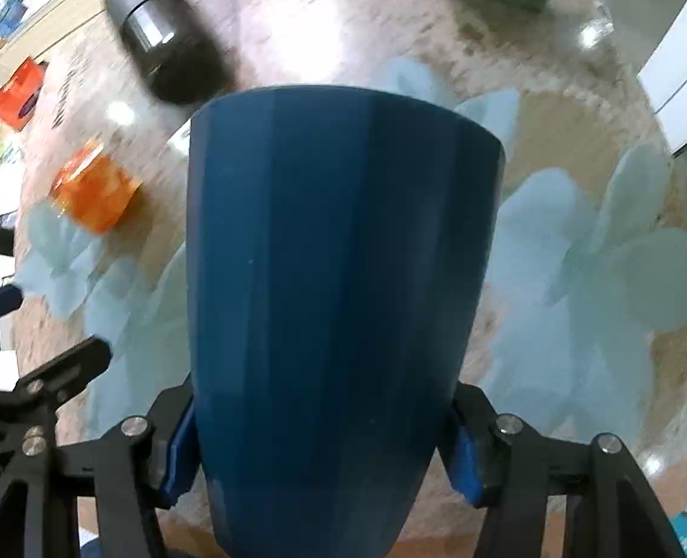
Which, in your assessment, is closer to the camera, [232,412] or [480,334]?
[232,412]

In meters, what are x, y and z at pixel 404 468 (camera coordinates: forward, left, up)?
(0.073, -0.014, -0.042)

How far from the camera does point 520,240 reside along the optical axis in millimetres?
206

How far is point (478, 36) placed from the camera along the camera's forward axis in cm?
22.0

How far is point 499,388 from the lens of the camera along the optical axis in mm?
201

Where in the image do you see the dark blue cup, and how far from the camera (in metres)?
(332, 319), 0.056 metres

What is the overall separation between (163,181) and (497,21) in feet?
0.973

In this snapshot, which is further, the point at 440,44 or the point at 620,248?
the point at 440,44

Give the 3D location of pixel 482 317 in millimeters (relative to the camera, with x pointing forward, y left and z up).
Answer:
(208, -83, -23)

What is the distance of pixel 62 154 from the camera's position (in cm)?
29.8

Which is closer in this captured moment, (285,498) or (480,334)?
(285,498)

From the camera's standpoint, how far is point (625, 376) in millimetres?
183

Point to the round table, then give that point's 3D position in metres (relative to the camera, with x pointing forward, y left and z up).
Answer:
[530,133], at (0.209, -0.126, 0.094)

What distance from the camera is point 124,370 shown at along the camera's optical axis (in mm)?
255

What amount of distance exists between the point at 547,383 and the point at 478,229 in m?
0.181

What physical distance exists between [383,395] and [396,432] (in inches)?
0.43

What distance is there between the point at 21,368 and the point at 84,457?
1.264 ft

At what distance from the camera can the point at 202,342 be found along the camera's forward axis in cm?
6.7

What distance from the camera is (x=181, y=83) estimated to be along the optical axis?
0.735 feet
